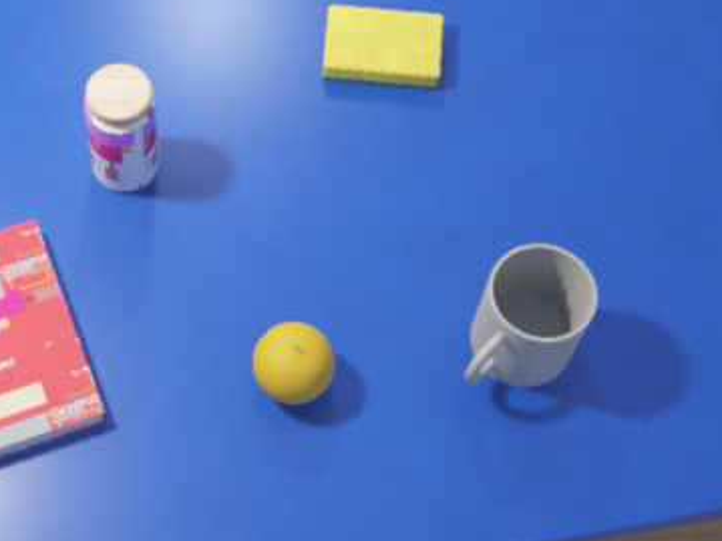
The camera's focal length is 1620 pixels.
- the mug at (x=533, y=306) z distance from camera: 1.4m
- dist the surface at (x=576, y=302) to the jar at (x=121, y=127): 0.4m
- the sponge at (x=383, y=47) distance from lens: 1.5m
- camera depth of the surface at (x=57, y=310): 1.4m
- the jar at (x=121, y=127) camera distance: 1.4m
